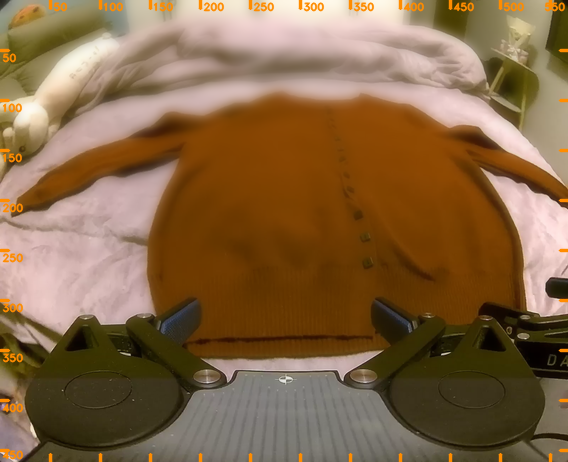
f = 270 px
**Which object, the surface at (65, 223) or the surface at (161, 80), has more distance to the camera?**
The surface at (161, 80)

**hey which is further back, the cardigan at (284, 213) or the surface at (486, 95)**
The surface at (486, 95)

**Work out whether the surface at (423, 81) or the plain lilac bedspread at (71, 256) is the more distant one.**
The surface at (423, 81)

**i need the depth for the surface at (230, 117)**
Around 0.459 metres

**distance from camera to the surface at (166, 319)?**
Around 0.096 metres

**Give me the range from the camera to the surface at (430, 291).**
Around 0.232 metres

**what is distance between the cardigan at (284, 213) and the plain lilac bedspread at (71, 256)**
Around 0.282 metres

